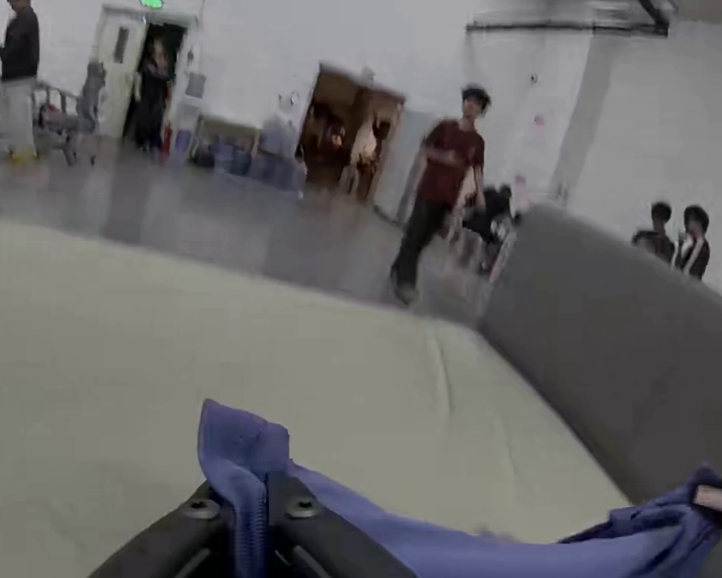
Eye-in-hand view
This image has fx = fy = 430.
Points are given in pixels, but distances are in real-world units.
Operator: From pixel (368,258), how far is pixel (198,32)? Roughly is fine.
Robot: about 14 ft
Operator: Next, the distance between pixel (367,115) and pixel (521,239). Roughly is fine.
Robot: about 22 ft
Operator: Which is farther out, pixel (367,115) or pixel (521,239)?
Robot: pixel (367,115)
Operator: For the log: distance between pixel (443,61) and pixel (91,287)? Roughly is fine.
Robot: about 25 ft
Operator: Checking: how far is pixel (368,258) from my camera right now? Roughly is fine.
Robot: about 15 ft
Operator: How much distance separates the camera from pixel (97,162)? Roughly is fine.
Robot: about 13 ft
